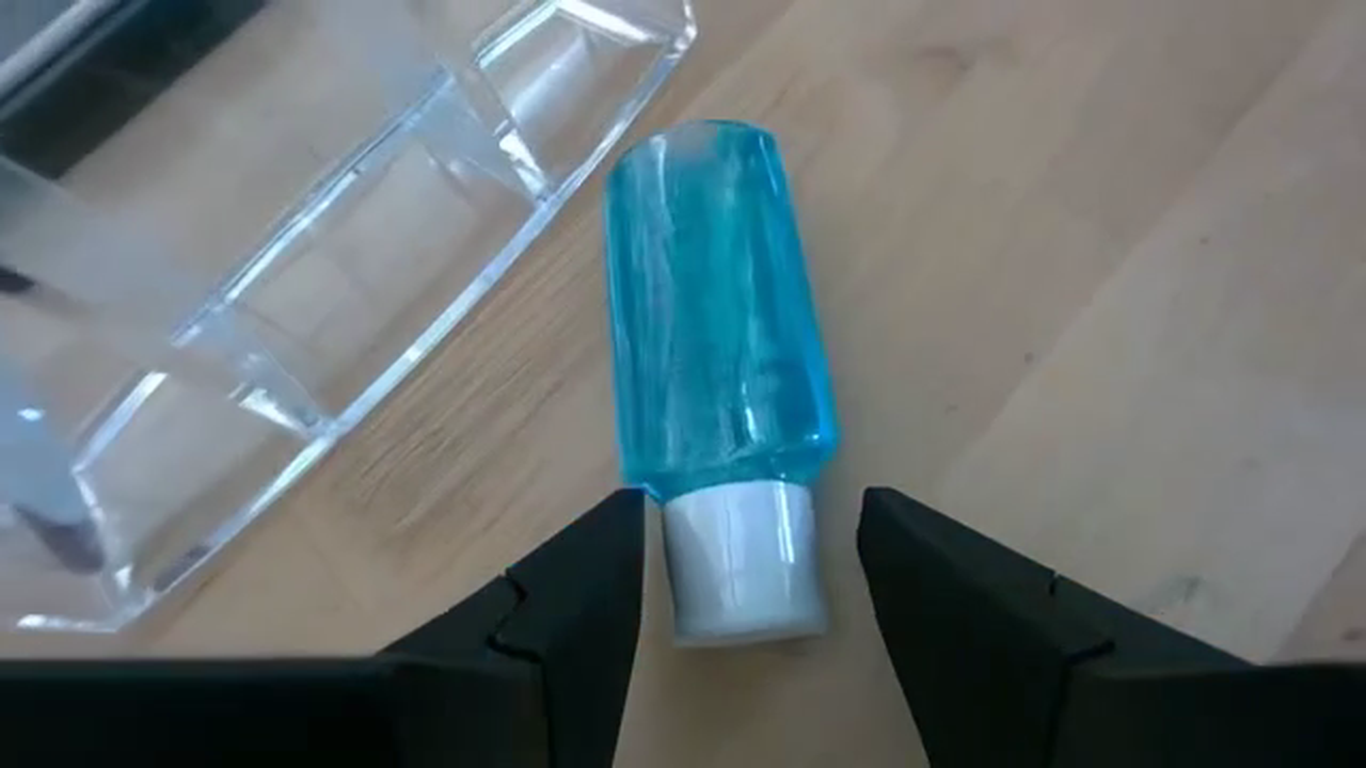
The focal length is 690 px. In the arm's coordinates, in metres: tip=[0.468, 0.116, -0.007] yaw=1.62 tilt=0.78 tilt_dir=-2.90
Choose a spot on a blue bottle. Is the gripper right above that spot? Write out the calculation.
Blue bottle: at (728, 434)
Going straight down, the gripper lands at: (752, 511)
Offset right in the image ≈ -0.001 m
Offset up in the image ≈ 0.005 m
Image right, in the arm's axes = (cos(yaw), sin(yaw)) = (cos(1.62), sin(1.62)) = (-0.049, 0.999)
Image up, in the arm's axes = (-sin(yaw), cos(yaw)) = (-0.999, -0.049)
Move = offset right × image right + offset up × image up = -0.001 × (-0.049, 0.999) + 0.005 × (-0.999, -0.049) = (-0.005, -0.001) m
New position = tip + move = (0.468, 0.116) + (-0.005, -0.001) = (0.463, 0.115) m
Distance to move = √((-0.005)² + (-0.001)²) = 0.005 m
Lined up (within 0.02 m)? 0.005 < 0.02, so yes
